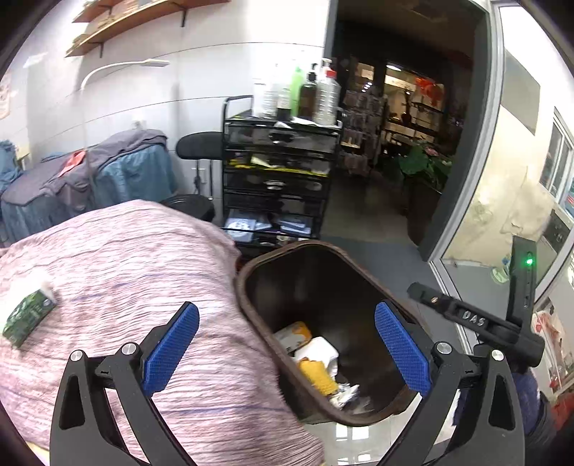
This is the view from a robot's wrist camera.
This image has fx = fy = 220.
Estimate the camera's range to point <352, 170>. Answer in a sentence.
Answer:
The camera is 274 cm from point <352, 170>.
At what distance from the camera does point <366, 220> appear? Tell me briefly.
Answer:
191 cm from the camera.
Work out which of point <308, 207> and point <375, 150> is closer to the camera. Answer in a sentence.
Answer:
Point <308, 207> is nearer the lens.
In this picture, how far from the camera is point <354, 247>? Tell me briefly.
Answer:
Estimated at 155 cm.
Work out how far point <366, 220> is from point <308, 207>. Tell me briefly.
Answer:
Around 134 cm.
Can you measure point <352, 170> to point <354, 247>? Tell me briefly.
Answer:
Estimated: 159 cm.
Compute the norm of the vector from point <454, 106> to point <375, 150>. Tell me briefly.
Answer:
Somewhere around 234 cm.
